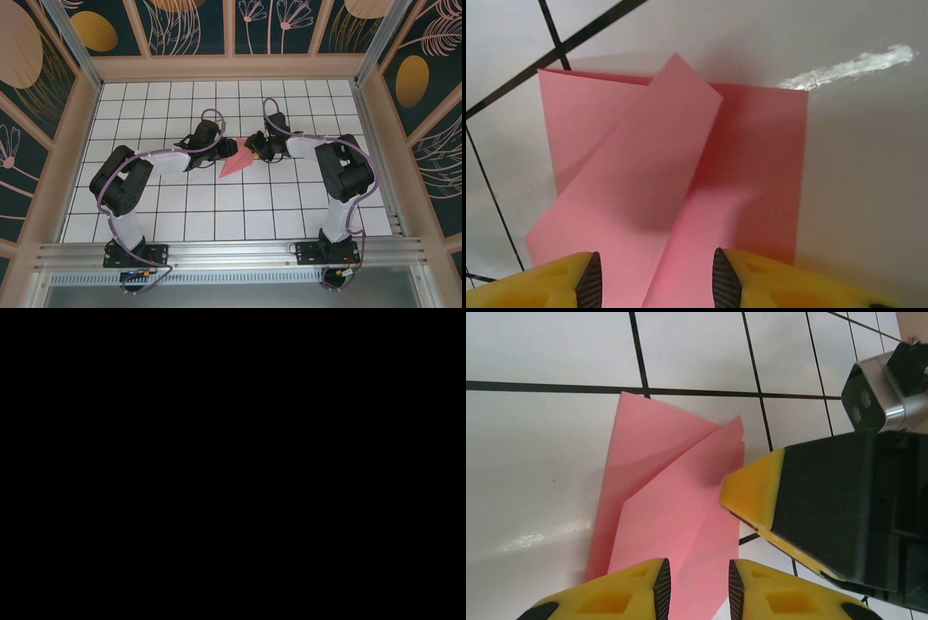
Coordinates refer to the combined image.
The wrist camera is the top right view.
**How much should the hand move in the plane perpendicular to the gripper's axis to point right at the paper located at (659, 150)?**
Right by 0.1 cm, then up by 2.4 cm.

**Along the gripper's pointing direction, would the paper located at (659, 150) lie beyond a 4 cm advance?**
No.

